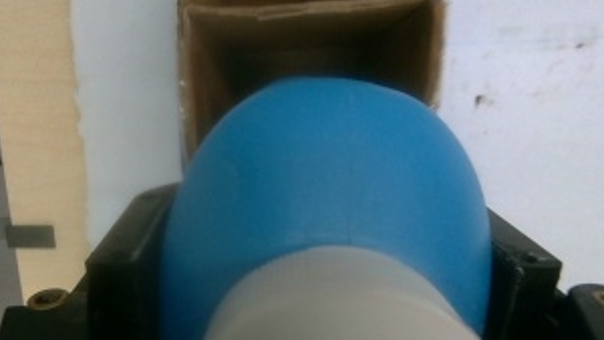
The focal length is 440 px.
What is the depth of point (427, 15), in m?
0.17
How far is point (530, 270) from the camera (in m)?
0.07
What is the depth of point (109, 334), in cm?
7.7
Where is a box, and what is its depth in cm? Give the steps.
Pixel: (282, 19)
Edges: (179, 59), (439, 54)
Size in the image = √((439 - 179)² + (59 - 54)²) = 260 px
Real size ≈ 9.8 cm
Distance from the camera = focal length × real size / size in the image = 440 × 9.8 / 260 = 16.6 cm
